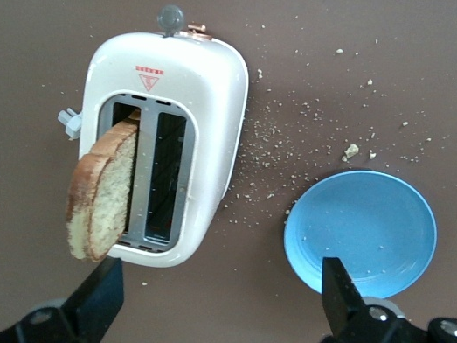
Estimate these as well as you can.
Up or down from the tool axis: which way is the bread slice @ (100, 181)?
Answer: up
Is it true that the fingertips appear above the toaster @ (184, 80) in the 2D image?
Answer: no
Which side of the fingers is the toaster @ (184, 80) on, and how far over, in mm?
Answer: left 39 mm
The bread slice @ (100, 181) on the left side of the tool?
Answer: yes
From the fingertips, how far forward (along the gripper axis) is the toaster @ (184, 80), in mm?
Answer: 121 mm
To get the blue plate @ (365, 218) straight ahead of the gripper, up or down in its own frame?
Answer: down
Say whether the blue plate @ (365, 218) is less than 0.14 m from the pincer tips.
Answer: no
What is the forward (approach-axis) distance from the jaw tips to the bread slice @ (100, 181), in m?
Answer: 0.085 m
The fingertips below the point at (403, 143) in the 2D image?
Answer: yes
